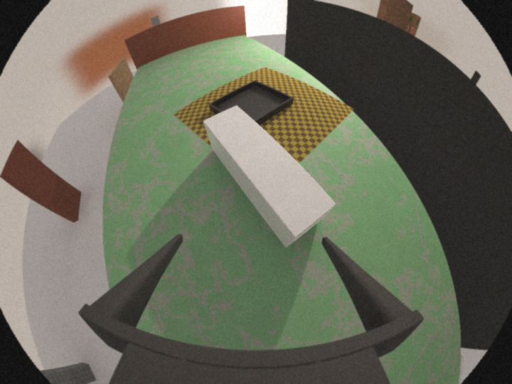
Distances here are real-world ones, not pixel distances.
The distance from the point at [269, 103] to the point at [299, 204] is 278 millimetres.
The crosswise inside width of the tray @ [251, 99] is 115 millimetres.
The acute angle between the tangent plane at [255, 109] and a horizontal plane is 0°.
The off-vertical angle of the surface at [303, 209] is 90°.
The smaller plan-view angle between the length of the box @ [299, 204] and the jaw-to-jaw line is 55°.
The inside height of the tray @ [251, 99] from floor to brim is 14 millimetres.
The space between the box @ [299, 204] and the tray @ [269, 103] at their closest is 9 millimetres.
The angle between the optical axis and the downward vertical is 26°.
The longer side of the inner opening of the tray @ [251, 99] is 137 millimetres.
